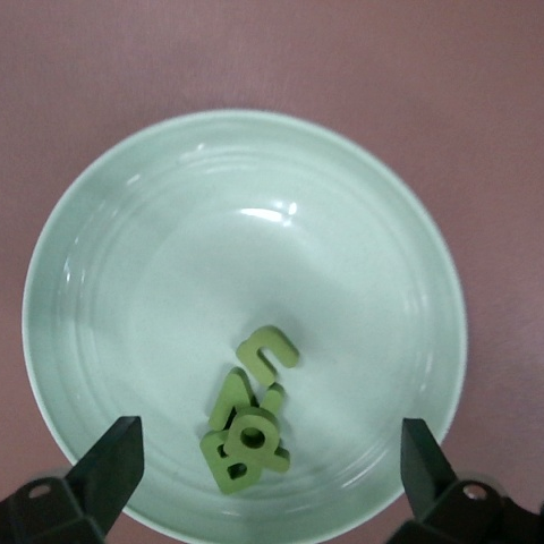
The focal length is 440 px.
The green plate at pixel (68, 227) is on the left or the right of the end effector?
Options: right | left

left

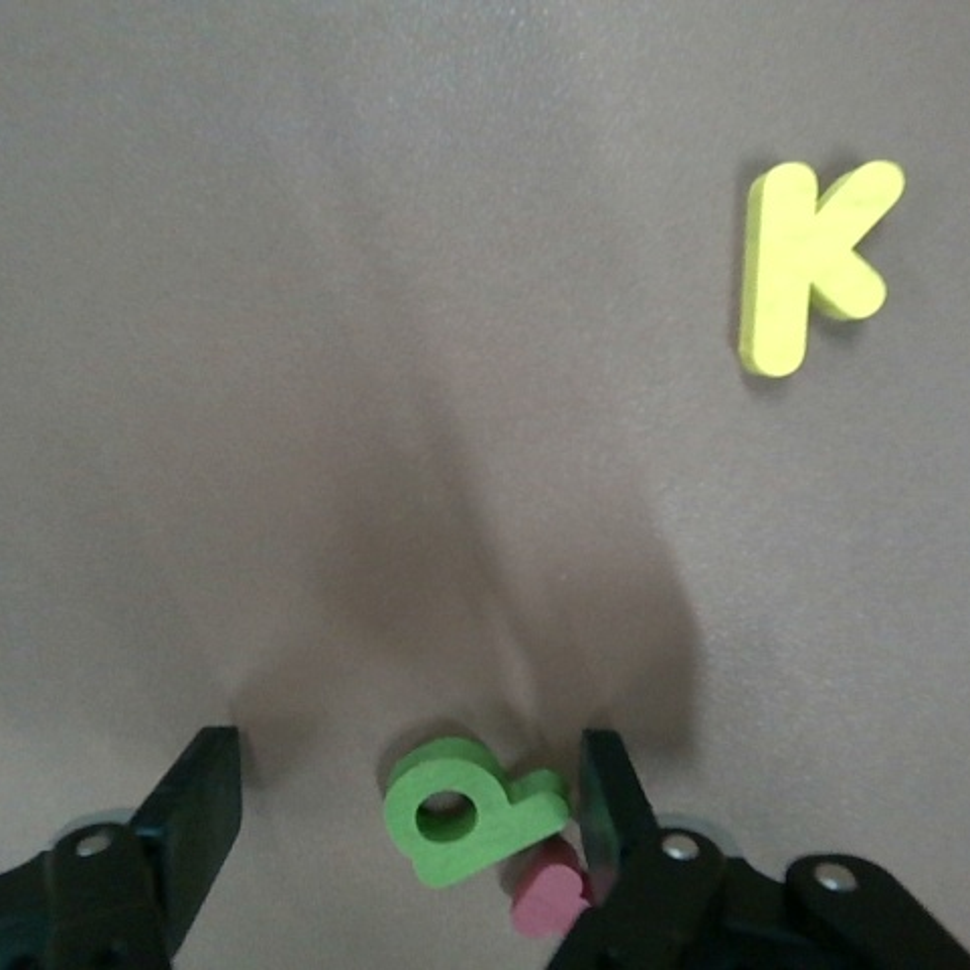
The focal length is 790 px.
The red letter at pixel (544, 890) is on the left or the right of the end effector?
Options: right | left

right

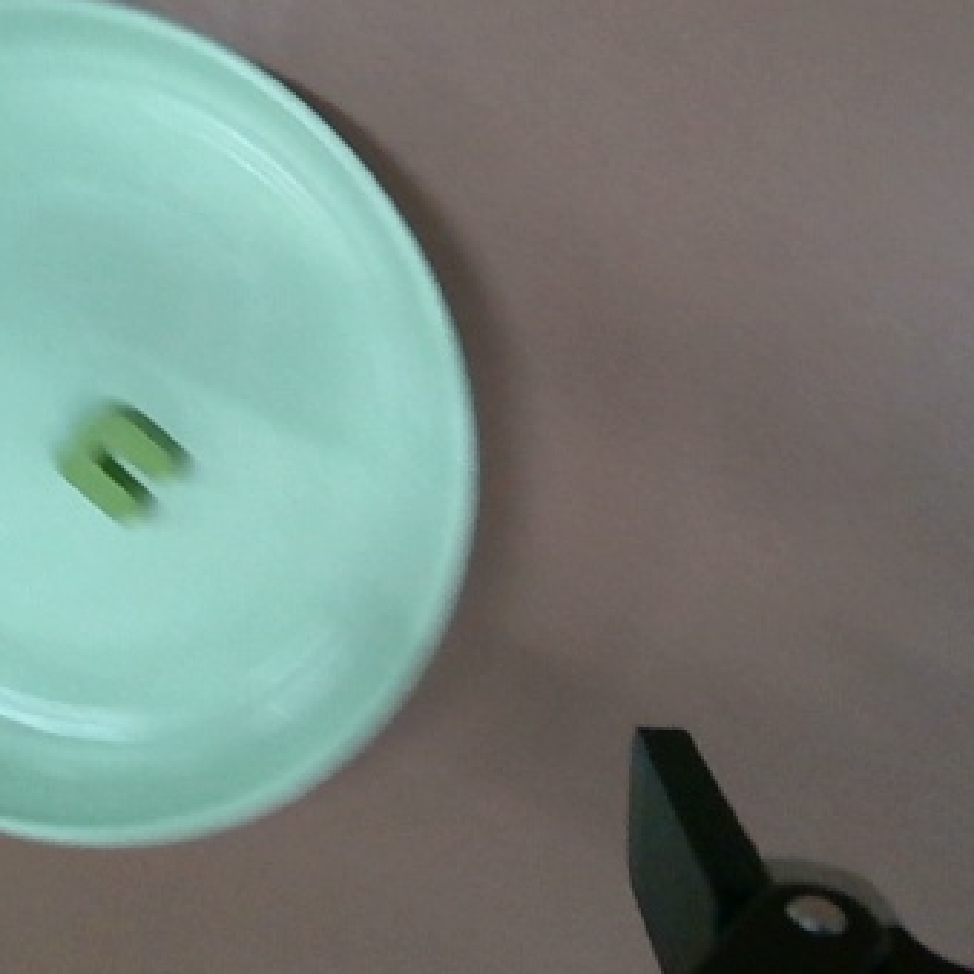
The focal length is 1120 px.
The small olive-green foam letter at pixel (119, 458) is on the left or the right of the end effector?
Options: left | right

left

